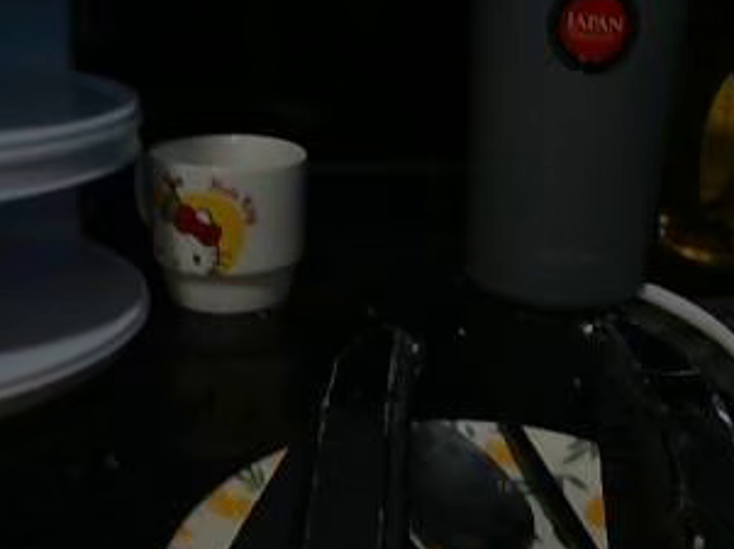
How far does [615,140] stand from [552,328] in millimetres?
107

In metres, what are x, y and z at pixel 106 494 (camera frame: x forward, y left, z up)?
(0.374, 0.095, -0.081)

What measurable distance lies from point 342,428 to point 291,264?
45.4 cm

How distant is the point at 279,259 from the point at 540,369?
15.0cm

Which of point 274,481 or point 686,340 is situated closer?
point 274,481

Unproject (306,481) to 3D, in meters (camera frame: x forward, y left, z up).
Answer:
(0.082, 0.005, -0.017)

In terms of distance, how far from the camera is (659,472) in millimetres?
82

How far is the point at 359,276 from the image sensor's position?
0.590 metres

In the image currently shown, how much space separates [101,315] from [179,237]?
59mm

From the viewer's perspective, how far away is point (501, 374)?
47.5 centimetres

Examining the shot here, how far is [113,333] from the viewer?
1.534ft

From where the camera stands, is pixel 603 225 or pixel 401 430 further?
pixel 603 225

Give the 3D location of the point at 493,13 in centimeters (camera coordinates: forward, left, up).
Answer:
(51.7, -6.9, 14.0)

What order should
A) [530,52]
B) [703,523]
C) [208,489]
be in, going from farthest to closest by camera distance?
[530,52], [208,489], [703,523]

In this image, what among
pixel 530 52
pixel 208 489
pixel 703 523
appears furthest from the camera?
pixel 530 52

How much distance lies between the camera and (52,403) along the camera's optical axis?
436mm

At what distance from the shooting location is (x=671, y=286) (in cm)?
61.9

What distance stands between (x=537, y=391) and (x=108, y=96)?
0.248 metres

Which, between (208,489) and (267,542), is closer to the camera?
(267,542)

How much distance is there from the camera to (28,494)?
0.373 metres

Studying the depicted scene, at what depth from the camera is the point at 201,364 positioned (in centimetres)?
47.3

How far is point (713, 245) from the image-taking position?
64.0 centimetres
